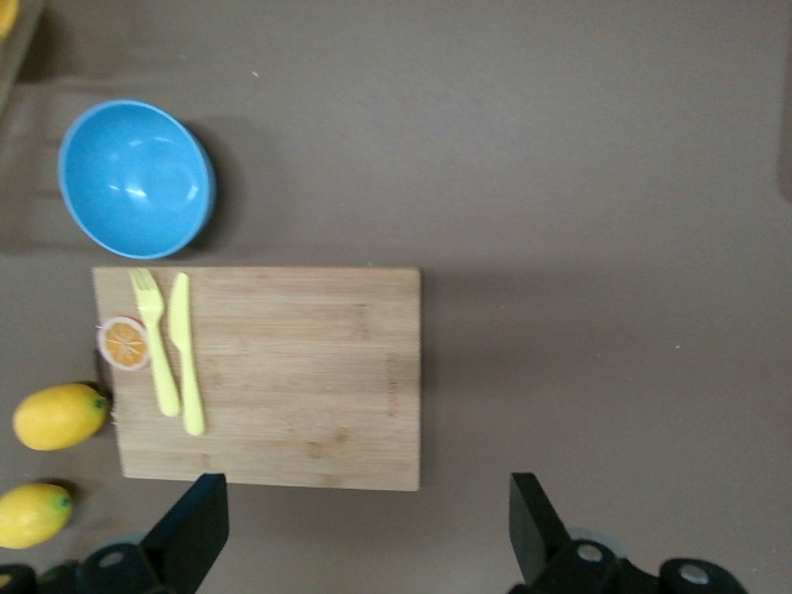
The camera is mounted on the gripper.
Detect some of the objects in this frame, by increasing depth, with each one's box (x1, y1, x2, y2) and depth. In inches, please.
blue bowl: [59, 100, 215, 259], 17.8 in
yellow fork: [130, 269, 181, 417], 18.7 in
yellow lemon: [14, 384, 109, 450], 18.8 in
yellow knife: [168, 272, 205, 436], 19.0 in
wooden cutting board: [93, 267, 421, 490], 19.2 in
orange slice: [98, 316, 148, 371], 19.3 in
yellow lemon: [0, 484, 72, 549], 20.0 in

